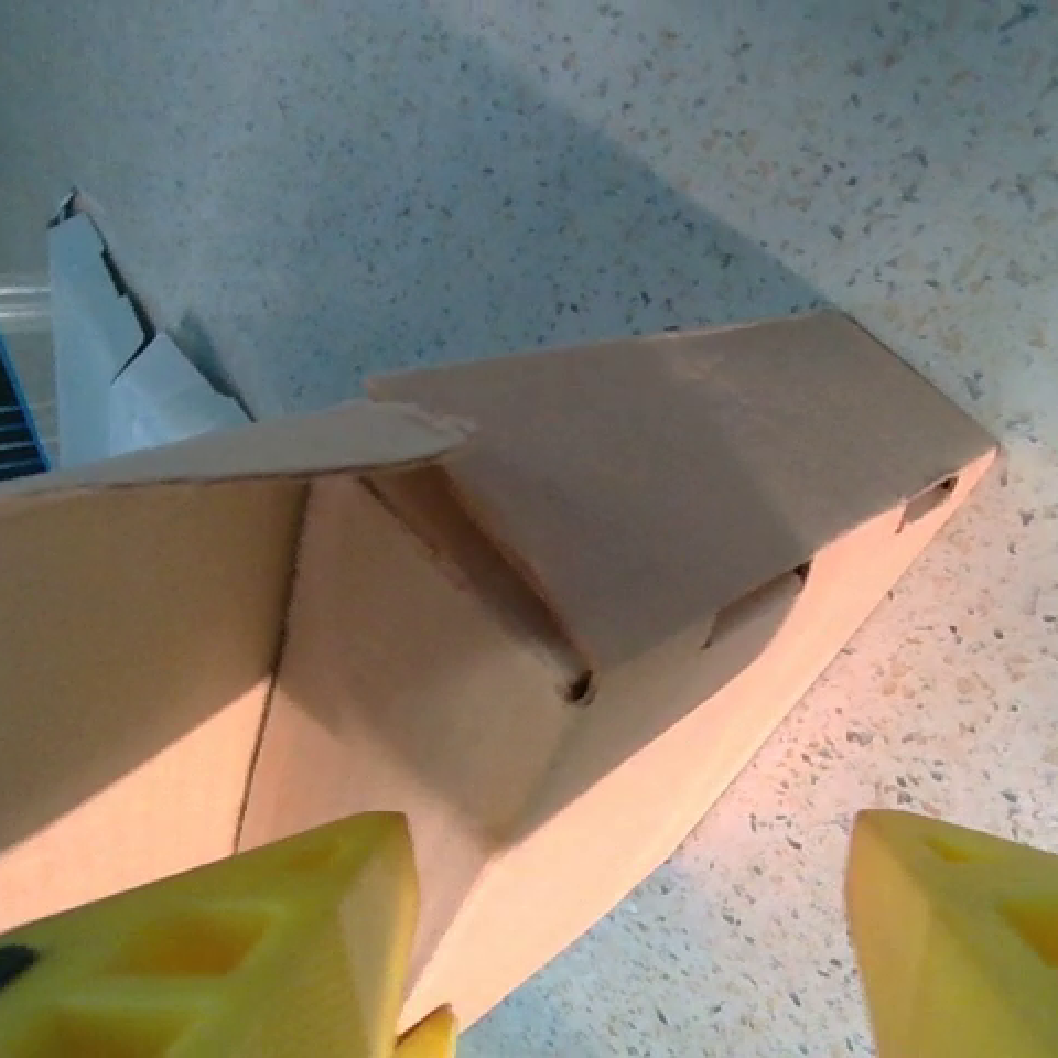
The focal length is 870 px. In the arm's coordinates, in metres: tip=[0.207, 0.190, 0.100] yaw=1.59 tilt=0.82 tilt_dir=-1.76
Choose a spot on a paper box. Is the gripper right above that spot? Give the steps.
Paper box: at (519, 611)
Spot straight below the gripper: (1002, 618)
Offset right in the picture ≈ -0.005 m
Offset up in the picture ≈ 0.030 m
Picture right, in the arm's axes = (cos(yaw), sin(yaw)) = (cos(1.59), sin(1.59)) = (-0.019, 1.000)
Picture up, in the arm's axes = (-sin(yaw), cos(yaw)) = (-1.000, -0.019)
Move = offset right × picture right + offset up × picture up = -0.005 × (-0.019, 1.000) + 0.030 × (-1.000, -0.019) = (-0.030, -0.006) m
New position = tip + move = (0.207, 0.190) + (-0.030, -0.006) = (0.177, 0.184) m
Length of the move = √((-0.030)² + (-0.006)²) = 0.031 m
Lined up (within 0.02 m)? 0.031 ≥ 0.02, so no
